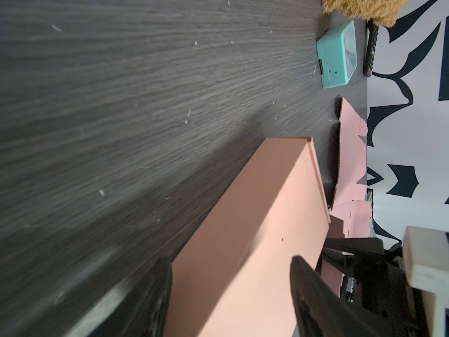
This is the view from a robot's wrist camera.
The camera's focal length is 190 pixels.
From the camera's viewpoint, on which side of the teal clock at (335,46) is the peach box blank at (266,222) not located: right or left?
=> right
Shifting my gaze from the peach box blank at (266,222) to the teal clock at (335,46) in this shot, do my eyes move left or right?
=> right
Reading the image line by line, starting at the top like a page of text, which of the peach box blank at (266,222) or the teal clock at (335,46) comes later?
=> the peach box blank
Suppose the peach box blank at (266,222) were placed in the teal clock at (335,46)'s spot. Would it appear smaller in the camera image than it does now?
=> yes
